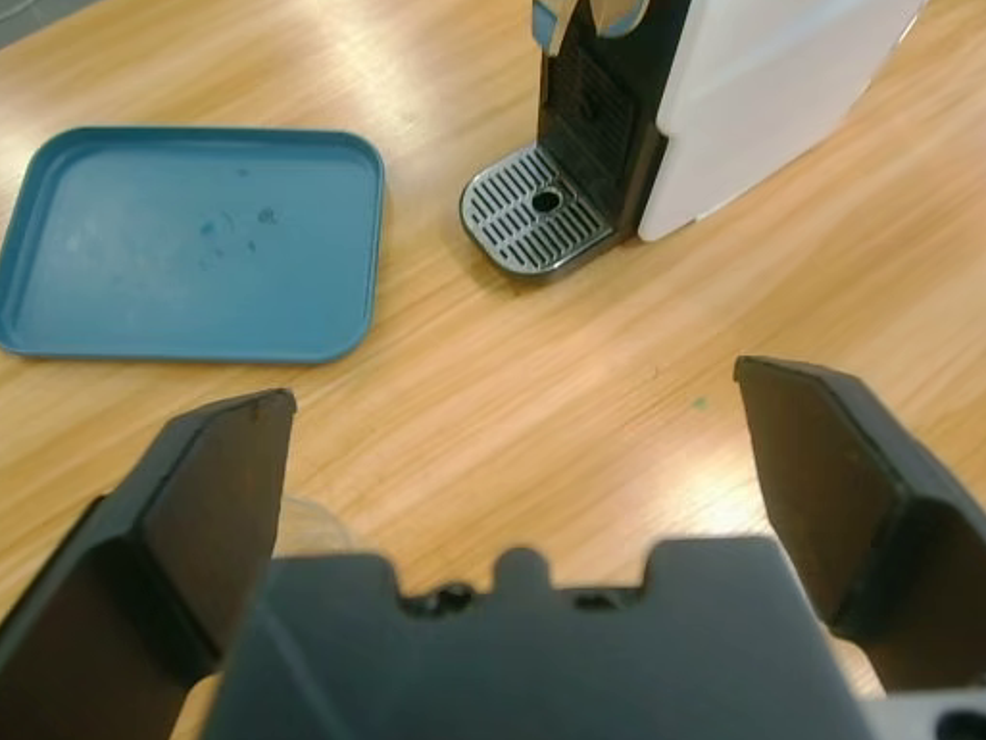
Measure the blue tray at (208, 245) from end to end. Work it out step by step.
Physical size ~ 24.1 cm
Endpoints: (6, 239), (377, 249)
Apparent size = sqrt((377 - 6)**2 + (249 - 239)**2) = 371 px
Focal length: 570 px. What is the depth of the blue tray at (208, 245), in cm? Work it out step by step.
Distance = focal length * physical size / apparent size = 570 * 24.1 / 371 = 37.0 cm
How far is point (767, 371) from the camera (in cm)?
10.7
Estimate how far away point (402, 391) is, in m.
0.351
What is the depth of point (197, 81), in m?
0.412
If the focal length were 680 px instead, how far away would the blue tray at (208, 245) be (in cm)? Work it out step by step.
Distance = focal length * physical size / apparent size = 680 * 24.1 / 371 = 44.2 cm
